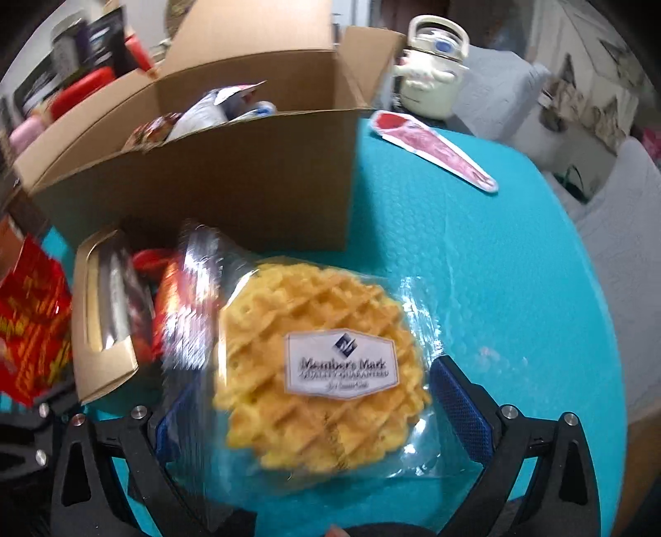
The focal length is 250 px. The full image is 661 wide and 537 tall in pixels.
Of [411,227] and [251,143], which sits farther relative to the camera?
[411,227]

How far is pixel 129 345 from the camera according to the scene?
7.1 cm

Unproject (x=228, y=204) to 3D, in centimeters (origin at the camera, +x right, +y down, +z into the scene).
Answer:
(-4.7, -3.7, 11.3)

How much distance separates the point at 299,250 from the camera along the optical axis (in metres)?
0.151

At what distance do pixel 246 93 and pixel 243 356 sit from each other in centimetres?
24.4

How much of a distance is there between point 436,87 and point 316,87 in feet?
0.590

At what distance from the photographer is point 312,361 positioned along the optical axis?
83 mm

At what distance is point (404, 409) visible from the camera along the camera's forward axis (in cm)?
8.5

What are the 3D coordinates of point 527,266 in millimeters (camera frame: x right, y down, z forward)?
(151, -12, 145)

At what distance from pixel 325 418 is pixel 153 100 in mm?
381

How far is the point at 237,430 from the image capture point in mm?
70

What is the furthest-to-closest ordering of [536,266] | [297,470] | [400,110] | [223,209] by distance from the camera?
[400,110] > [536,266] > [223,209] > [297,470]

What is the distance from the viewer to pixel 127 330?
3.01 inches

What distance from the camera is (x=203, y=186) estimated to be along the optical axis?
0.100 metres

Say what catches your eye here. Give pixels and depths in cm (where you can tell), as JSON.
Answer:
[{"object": "clear-wrapped waffle", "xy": [314, 364]}, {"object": "cream kettle", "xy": [434, 70]}, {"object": "table", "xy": [517, 269], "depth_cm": 14.5}, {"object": "red-and-white flat packet", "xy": [434, 153], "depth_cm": 21.4}]

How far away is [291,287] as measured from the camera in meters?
0.097

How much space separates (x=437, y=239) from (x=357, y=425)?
0.131 metres

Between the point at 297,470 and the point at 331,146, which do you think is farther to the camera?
the point at 331,146
